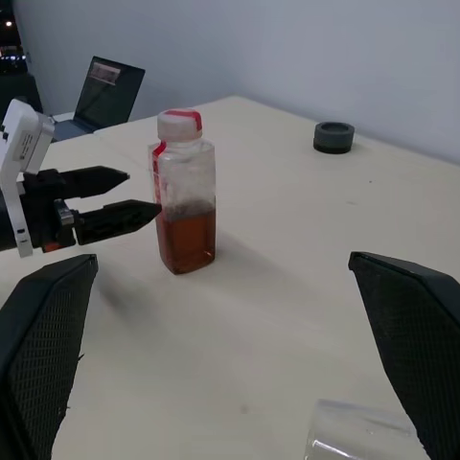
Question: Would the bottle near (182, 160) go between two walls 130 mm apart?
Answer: Yes.

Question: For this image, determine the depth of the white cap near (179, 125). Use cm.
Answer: Close to 30.5 cm.

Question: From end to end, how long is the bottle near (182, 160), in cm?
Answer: I make the bottle near (182, 160) about 15.9 cm.

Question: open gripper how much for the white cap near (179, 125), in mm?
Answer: About 36 mm.

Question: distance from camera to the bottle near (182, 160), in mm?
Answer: Close to 314 mm.

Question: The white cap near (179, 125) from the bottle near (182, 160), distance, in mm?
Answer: Roughly 29 mm in a straight line.

